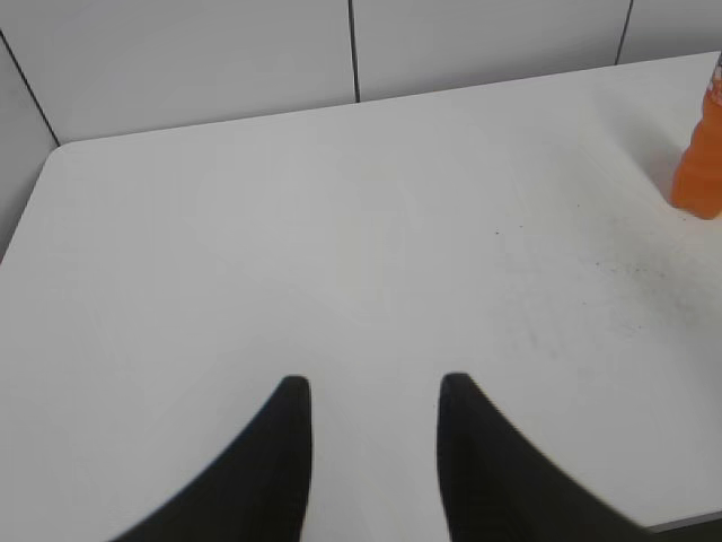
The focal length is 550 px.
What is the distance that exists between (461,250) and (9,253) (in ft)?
1.483

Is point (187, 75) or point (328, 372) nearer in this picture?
point (328, 372)

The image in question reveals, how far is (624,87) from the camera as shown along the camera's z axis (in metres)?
0.714

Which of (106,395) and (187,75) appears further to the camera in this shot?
(187,75)

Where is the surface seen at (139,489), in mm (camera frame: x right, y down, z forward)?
(-147, 157, 372)

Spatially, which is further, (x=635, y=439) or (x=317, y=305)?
(x=317, y=305)

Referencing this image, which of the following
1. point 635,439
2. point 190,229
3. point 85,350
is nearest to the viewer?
point 635,439

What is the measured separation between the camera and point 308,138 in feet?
2.250

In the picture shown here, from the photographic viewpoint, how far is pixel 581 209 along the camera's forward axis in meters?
0.546

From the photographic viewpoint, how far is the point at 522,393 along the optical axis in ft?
1.318

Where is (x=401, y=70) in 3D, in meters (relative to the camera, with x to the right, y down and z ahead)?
(0.053, -0.239, 0.732)

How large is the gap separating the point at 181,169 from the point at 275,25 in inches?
8.11

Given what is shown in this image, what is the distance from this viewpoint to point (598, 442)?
0.371 metres

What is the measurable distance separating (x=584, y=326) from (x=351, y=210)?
25.1cm

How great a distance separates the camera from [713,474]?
13.76 inches

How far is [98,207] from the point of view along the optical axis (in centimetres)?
61.4

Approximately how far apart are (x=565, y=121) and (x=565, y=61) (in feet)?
0.491

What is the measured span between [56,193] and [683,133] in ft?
2.333

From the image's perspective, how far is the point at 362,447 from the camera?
0.380 metres

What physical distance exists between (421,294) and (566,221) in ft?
0.554

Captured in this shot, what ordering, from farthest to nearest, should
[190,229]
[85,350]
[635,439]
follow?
[190,229] → [85,350] → [635,439]

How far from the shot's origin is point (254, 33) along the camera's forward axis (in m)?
0.670

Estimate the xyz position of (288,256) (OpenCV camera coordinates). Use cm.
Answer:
(-7.0, 0.4, 52.9)
